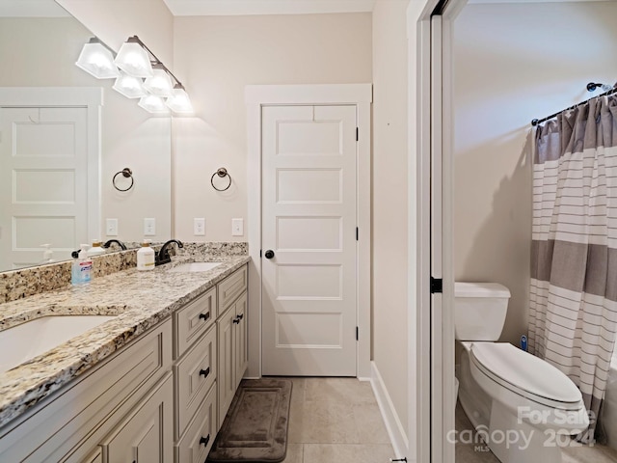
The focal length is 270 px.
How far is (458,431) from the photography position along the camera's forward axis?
1.59 m

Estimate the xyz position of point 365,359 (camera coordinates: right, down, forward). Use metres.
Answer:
(0.44, 0.98, 2.08)

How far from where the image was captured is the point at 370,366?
2061mm

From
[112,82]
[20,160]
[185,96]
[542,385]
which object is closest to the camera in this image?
[20,160]

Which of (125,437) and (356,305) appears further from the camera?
(356,305)

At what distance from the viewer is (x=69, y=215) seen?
1.26 m

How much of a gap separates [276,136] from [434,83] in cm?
123

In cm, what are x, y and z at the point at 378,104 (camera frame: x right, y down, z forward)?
(49, -89, 190)

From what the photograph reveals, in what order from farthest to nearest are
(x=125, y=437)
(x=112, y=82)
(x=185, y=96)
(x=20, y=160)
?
1. (x=185, y=96)
2. (x=112, y=82)
3. (x=20, y=160)
4. (x=125, y=437)

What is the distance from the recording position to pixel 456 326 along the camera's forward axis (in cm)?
169

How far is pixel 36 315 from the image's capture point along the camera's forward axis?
2.87 ft

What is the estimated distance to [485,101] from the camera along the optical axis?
6.34 ft

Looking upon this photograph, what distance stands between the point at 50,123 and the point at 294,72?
1557 millimetres

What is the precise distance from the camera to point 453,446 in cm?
112

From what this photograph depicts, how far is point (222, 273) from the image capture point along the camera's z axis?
4.72 feet

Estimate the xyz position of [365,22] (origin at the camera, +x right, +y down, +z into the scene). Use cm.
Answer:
(43, -158, 206)

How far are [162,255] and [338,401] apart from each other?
5.09ft

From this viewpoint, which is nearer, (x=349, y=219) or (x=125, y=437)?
(x=125, y=437)

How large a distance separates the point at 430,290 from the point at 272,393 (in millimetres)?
1371

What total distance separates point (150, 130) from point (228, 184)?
2.06 ft

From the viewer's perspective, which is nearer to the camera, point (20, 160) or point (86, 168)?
point (20, 160)

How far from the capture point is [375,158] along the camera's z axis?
1.99 meters

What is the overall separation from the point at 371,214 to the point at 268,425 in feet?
4.98
